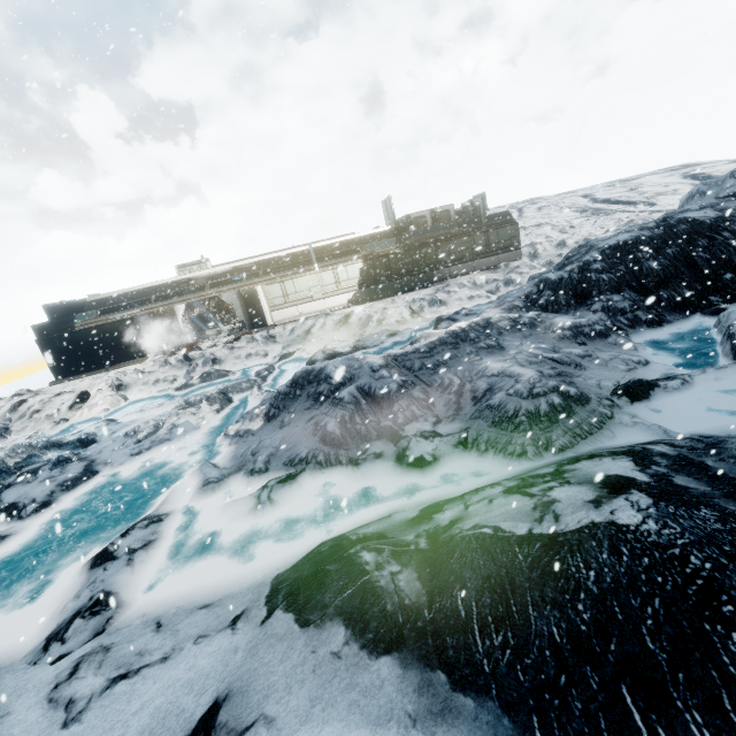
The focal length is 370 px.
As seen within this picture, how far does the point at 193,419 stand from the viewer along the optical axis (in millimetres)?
13281

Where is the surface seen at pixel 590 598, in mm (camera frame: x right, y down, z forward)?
(2089, 2165, 3455)

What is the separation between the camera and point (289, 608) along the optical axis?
15.3 feet

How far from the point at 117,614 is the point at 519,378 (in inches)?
345

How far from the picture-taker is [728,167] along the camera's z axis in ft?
147

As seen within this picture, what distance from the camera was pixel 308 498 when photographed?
301 inches

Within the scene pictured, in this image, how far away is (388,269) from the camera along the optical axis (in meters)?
25.0

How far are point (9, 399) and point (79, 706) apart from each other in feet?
76.3

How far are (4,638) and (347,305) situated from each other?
21.6m

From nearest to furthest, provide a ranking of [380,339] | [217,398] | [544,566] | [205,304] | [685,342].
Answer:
1. [544,566]
2. [685,342]
3. [217,398]
4. [380,339]
5. [205,304]

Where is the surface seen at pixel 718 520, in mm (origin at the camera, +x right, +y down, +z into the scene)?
(3639, 1583, 3824)

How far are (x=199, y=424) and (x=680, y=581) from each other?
42.1 feet

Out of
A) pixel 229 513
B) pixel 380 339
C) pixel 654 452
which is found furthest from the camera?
pixel 380 339

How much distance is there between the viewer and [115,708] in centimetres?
409

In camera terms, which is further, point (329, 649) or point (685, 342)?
point (685, 342)

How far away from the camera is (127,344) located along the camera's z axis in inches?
938

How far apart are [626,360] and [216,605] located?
1062cm

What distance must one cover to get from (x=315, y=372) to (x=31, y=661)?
305 inches

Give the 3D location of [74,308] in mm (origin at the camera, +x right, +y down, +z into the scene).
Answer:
(-20023, -4036, 25078)

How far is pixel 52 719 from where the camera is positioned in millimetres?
4137

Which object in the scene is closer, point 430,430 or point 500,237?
point 430,430

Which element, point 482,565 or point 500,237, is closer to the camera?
point 482,565

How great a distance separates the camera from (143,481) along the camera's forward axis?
1038 centimetres
